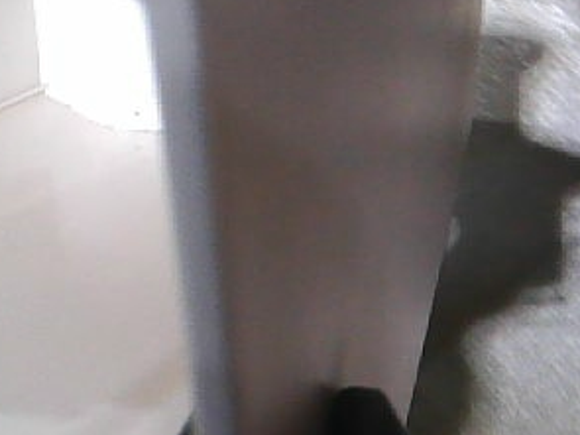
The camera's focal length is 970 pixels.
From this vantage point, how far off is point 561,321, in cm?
Around 67.2 cm.
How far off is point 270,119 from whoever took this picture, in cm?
It's 9.5 cm away.
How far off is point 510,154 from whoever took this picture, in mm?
Roughly 700 mm from the viewpoint.
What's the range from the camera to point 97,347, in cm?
Around 38.7 cm.
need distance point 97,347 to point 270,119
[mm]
Straight line: 308 mm.
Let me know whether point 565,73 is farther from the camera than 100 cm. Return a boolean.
false
